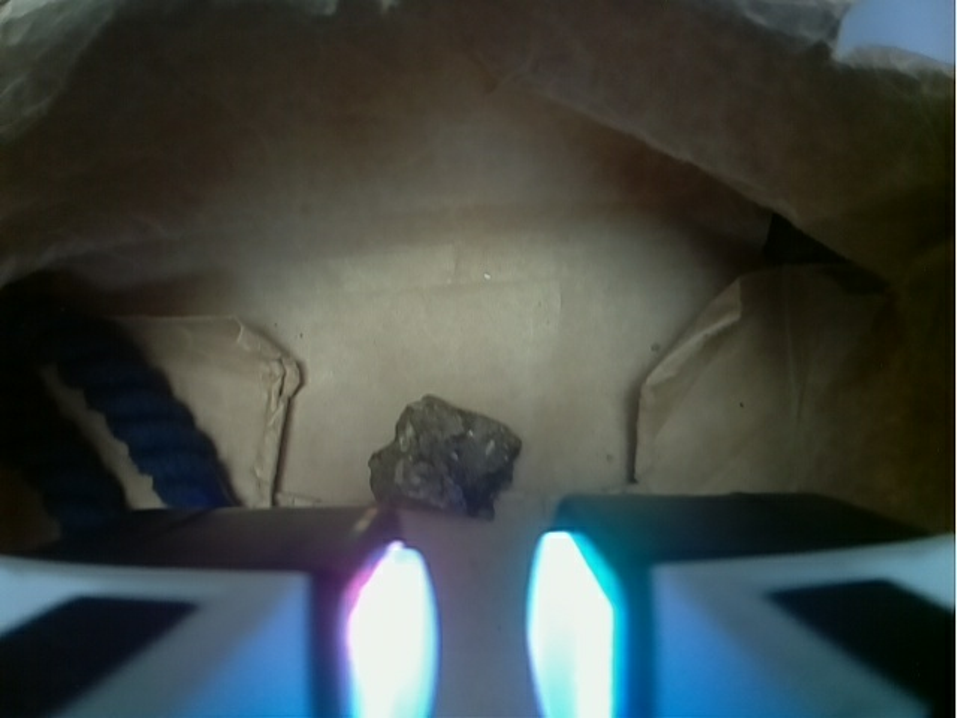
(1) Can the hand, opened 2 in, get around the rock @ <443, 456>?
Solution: yep
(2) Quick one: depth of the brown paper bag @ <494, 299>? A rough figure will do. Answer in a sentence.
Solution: The distance from the camera to the brown paper bag @ <494, 299> is 14 cm.
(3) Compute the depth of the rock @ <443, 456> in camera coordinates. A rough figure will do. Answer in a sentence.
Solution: Relative to the camera, the rock @ <443, 456> sits at a depth of 14 cm.
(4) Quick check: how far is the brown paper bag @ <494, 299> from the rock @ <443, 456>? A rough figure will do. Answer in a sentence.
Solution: In the real scene, the brown paper bag @ <494, 299> and the rock @ <443, 456> are separated by 5 cm, point to point.
